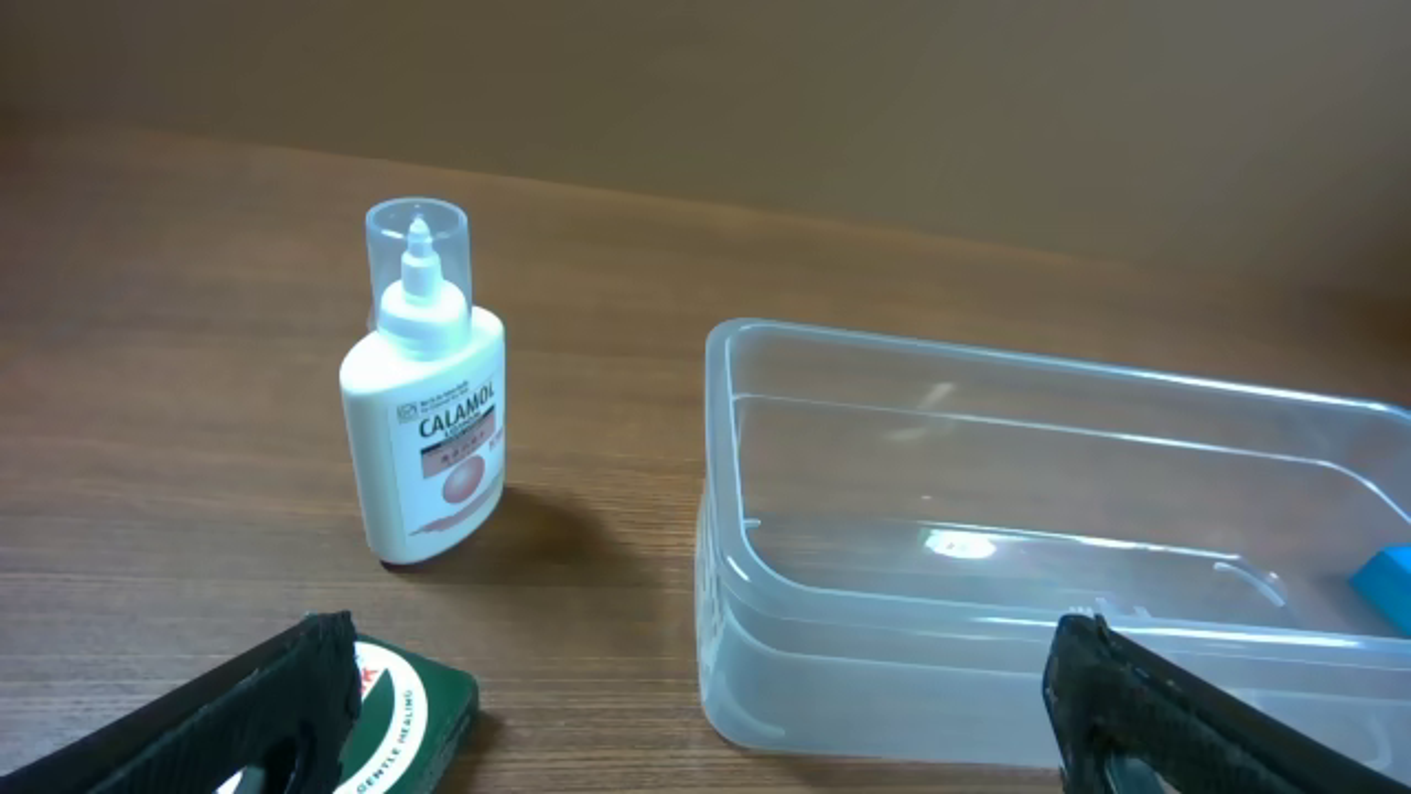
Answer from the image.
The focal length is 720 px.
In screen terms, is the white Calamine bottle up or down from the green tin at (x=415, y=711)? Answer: Up
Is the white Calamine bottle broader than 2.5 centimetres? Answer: Yes
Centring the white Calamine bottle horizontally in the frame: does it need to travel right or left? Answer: Right
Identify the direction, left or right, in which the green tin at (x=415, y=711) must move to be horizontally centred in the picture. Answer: Right
